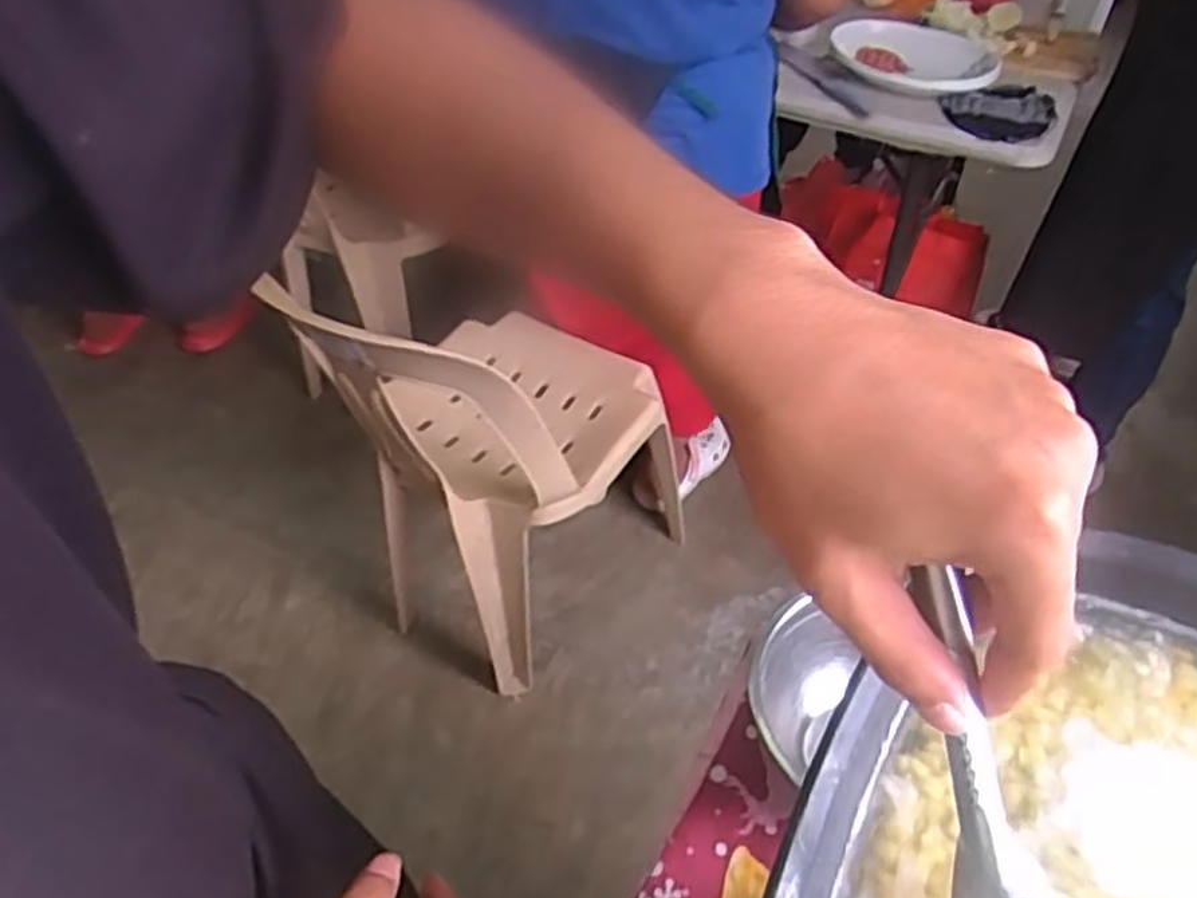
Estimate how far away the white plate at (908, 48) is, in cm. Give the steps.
Opposite edges: (829, 40), (998, 77)
True size ≈ 26.4 cm
Apparent size = √((998 − 829)² + (77 − 40)²) = 173 px
Focal length ≈ 910 px
Distance = focal length × true size ÷ apparent size = 910 × 26.4 ÷ 173 = 138.9 cm
